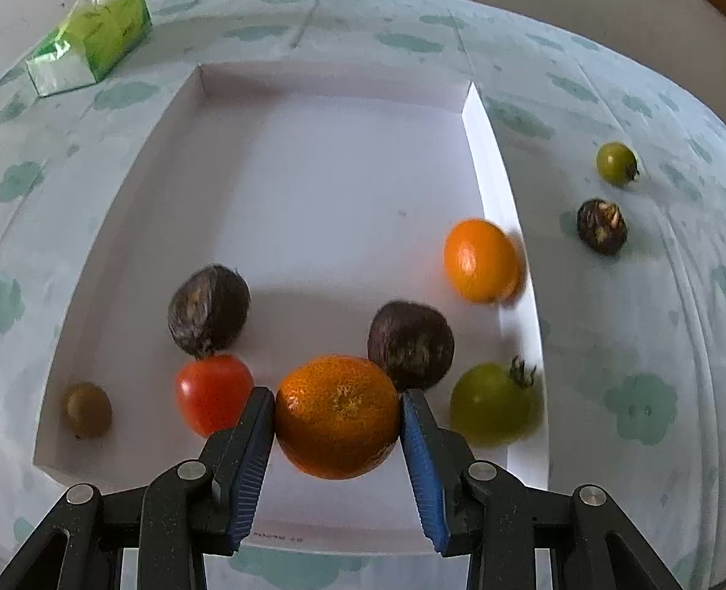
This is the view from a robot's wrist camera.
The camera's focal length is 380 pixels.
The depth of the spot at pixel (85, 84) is 26.5 centimeters.
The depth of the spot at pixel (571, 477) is 15.4 centimeters.
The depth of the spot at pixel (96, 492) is 6.1 centimeters.
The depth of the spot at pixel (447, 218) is 21.5 centimeters.
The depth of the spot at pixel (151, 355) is 15.9 centimeters.
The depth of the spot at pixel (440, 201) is 22.0 centimeters.
